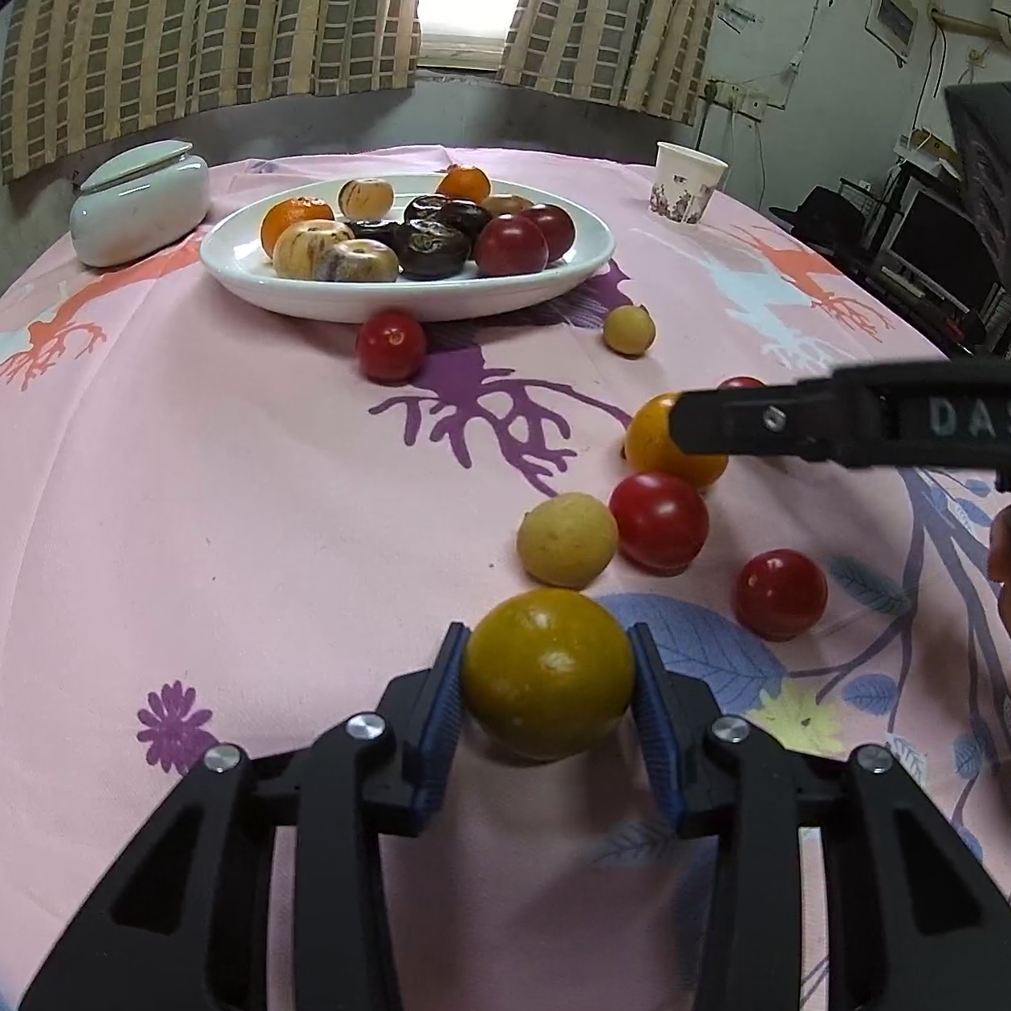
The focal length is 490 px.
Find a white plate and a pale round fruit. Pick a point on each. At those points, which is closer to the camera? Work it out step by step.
White plate: pixel (232, 251), depth: about 22.3 cm
Pale round fruit: pixel (566, 541), depth: about 13.4 cm
Depths: 13.4 < 22.3
Closer: pale round fruit
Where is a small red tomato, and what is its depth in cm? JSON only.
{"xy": [780, 592], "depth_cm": 13.4}
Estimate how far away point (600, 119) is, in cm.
87.7
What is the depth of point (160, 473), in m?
0.139
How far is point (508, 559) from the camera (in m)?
0.149
